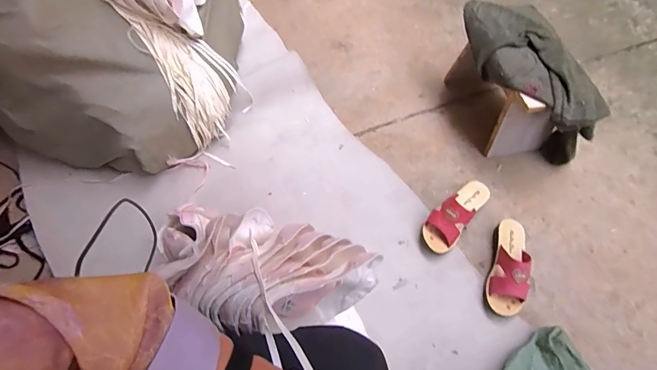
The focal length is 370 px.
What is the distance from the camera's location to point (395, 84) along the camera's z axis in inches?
45.50

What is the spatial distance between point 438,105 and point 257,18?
2.210 feet

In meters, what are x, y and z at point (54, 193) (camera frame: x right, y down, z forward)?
(-0.676, 0.021, 0.920)

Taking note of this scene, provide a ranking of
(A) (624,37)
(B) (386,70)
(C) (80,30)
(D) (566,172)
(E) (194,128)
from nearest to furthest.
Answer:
(C) (80,30) < (E) (194,128) < (D) (566,172) < (B) (386,70) < (A) (624,37)

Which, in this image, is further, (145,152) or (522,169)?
(522,169)

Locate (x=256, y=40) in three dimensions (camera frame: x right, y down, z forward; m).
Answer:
(-0.226, -0.453, 1.171)

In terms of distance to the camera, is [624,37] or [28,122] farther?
[624,37]

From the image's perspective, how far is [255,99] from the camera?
1.080 meters

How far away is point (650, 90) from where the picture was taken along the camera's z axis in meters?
1.187

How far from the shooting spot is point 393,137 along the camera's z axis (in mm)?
1067

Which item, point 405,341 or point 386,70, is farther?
point 386,70

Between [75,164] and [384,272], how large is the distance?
0.792 metres

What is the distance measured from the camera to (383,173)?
1.007 metres

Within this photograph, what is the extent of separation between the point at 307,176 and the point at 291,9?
665 millimetres

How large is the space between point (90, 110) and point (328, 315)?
2.166ft

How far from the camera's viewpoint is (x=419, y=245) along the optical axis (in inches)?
35.33

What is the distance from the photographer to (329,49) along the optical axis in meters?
1.207

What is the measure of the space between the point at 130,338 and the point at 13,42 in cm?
72.3

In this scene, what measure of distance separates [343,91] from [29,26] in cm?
74.2

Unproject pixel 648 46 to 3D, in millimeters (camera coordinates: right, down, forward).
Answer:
(1106, -480, 1291)

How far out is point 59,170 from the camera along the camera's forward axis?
0.953 m

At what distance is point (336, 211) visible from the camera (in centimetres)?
94.4

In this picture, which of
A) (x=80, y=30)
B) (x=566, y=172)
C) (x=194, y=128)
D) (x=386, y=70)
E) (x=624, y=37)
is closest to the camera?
(x=80, y=30)
